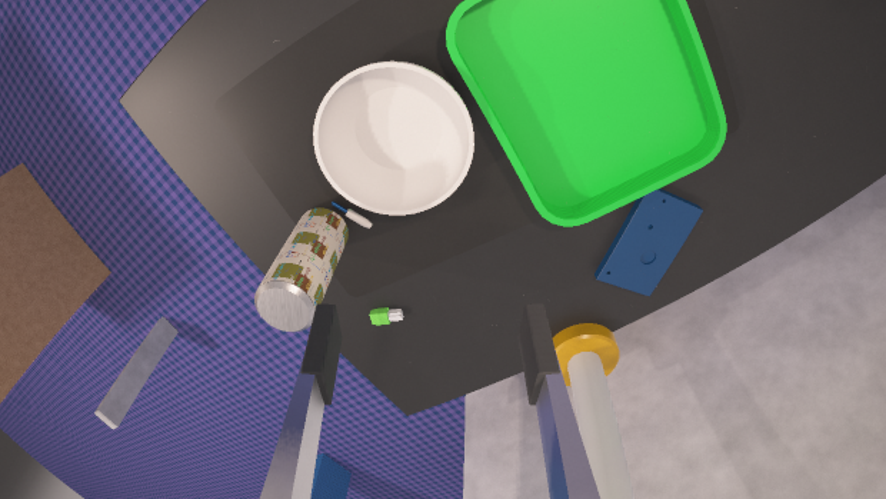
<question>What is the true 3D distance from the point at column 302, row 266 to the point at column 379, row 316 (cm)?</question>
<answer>About 17 centimetres</answer>
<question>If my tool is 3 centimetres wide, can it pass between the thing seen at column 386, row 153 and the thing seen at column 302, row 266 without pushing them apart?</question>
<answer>Yes</answer>
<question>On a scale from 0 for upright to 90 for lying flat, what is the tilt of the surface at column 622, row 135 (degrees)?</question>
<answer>About 90 degrees</answer>
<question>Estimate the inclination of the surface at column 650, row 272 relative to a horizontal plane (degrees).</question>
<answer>About 0 degrees</answer>
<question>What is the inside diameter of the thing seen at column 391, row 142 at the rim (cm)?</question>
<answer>About 13 centimetres</answer>
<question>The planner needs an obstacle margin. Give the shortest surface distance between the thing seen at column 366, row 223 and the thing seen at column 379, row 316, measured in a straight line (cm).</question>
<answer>About 11 centimetres</answer>
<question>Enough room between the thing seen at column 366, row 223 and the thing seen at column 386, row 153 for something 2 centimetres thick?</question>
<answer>Yes</answer>
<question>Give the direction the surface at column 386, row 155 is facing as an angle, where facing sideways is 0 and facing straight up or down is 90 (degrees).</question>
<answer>About 90 degrees</answer>
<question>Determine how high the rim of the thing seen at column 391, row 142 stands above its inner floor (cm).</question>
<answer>About 4 centimetres</answer>
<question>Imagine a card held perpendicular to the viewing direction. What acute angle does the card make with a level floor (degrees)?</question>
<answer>About 32 degrees</answer>
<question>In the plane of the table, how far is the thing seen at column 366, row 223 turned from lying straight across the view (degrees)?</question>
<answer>About 35 degrees</answer>
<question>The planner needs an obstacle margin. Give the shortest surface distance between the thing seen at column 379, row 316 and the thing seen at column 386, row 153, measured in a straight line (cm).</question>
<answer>About 14 centimetres</answer>
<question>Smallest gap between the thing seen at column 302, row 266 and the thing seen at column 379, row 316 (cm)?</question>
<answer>About 9 centimetres</answer>
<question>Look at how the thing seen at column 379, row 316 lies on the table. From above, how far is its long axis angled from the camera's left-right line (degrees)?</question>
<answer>About 10 degrees</answer>
